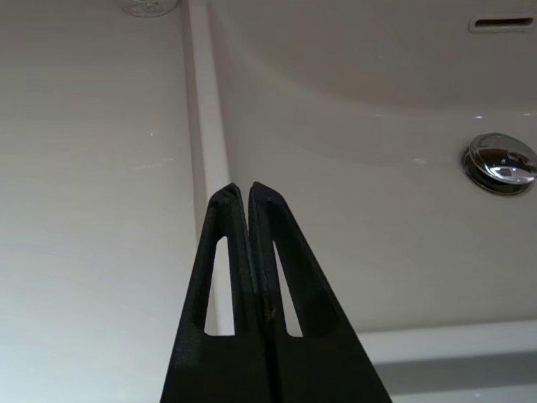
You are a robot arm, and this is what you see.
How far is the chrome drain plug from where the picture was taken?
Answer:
It's about 0.454 m away.
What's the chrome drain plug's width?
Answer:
I'd say 0.069 m.
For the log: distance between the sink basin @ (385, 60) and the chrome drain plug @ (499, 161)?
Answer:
Close to 0.155 m.
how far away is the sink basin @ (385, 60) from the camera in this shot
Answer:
It's about 0.466 m away.
